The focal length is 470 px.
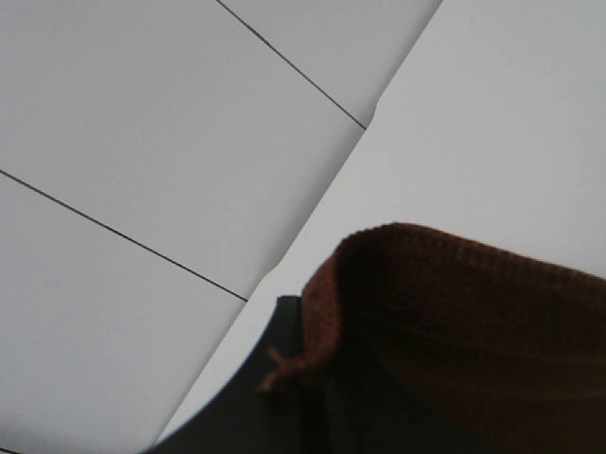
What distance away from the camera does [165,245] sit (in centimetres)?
79.3

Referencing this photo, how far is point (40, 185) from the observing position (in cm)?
69.8

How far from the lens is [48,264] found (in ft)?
2.396

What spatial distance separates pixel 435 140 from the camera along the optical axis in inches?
27.82

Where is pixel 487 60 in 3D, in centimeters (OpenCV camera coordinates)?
(28.0, -22.1, 71.0)

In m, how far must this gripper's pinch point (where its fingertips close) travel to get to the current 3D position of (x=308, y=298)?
0.013

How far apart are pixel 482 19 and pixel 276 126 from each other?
1.265ft

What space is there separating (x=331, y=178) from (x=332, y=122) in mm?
107

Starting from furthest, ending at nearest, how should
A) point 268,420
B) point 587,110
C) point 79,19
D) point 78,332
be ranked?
point 78,332 → point 79,19 → point 587,110 → point 268,420

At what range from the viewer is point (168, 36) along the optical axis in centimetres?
71.6

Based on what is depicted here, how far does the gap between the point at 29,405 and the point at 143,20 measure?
64.2 centimetres

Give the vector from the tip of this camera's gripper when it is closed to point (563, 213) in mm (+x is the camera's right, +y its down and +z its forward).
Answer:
(265, -25, 356)

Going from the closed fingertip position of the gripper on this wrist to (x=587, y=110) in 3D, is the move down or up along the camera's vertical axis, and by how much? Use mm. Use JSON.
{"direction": "up", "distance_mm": 138}

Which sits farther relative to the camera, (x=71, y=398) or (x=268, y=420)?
(x=71, y=398)

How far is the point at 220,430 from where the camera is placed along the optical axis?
0.210ft

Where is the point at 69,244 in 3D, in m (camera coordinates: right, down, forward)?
(-0.362, 0.060, 0.736)

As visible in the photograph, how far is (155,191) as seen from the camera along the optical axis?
0.764 meters

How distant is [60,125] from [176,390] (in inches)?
19.90

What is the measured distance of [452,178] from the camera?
0.634m

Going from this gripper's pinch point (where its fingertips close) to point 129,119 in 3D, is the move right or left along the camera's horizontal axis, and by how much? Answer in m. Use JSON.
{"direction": "left", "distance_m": 0.264}

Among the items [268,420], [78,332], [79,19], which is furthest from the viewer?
[78,332]

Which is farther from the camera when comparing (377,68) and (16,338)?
(377,68)

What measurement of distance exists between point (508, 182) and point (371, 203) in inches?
9.35

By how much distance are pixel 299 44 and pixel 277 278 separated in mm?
413

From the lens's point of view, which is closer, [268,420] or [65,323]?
[268,420]

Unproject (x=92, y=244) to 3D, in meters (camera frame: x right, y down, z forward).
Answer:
(-0.333, 0.061, 0.749)

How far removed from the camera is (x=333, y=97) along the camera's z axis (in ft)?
2.782
